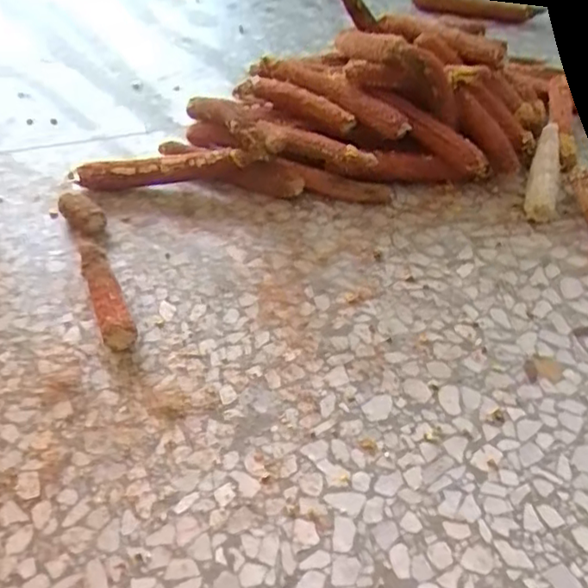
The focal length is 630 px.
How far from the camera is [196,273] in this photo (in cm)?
68.1

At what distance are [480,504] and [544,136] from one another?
1.534 ft

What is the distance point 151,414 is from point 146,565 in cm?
13.1

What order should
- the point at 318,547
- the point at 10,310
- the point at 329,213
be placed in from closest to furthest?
the point at 318,547
the point at 10,310
the point at 329,213

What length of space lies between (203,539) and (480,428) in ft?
0.79

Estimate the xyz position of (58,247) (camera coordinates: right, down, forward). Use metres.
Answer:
(-0.272, -0.053, 0.721)

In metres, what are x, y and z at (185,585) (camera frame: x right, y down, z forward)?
(-0.078, 0.210, 0.450)

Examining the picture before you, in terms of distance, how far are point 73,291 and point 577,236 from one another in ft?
1.78

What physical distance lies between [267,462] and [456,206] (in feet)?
1.25

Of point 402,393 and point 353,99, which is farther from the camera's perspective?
point 353,99

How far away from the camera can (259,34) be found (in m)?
1.12

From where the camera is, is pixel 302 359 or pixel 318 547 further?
pixel 302 359

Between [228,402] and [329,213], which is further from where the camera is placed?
[329,213]

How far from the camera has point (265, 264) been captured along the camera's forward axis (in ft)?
2.21

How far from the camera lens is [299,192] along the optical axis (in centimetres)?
73.3

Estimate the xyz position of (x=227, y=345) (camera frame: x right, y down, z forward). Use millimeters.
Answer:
(-64, 49, 600)

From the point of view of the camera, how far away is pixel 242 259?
678 mm

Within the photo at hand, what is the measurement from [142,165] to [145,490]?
40.7 cm

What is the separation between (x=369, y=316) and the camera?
612mm

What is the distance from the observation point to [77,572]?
46.4cm

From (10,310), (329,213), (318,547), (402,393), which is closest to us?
(318,547)

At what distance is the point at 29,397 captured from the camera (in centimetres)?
57.8

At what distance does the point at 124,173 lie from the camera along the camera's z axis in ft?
2.50
